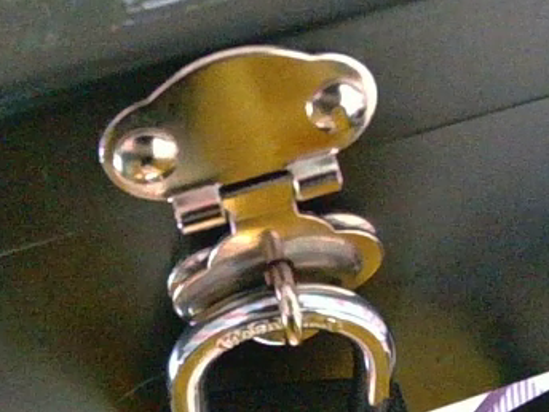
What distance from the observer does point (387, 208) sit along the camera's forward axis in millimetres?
71

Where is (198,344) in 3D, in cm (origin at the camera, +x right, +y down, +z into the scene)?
(-0.8, 1.5, 6.8)

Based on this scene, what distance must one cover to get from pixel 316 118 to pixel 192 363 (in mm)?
31

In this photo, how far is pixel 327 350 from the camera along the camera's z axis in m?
0.08

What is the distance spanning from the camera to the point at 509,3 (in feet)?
0.18

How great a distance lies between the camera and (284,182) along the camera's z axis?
6.2 centimetres

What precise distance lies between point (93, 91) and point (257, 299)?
0.03 metres

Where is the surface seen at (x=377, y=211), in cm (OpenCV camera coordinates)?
(1.2, 0.1, 7.1)

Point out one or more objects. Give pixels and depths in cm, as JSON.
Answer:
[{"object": "shackle", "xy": [195, 366], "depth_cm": 7.0}]

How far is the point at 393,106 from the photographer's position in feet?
0.20

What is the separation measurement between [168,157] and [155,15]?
0.01 metres

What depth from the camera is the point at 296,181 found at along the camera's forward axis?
0.206 feet

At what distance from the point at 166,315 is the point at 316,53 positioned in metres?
0.04

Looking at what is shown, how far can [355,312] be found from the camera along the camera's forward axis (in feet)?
0.23

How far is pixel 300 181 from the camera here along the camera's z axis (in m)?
0.06
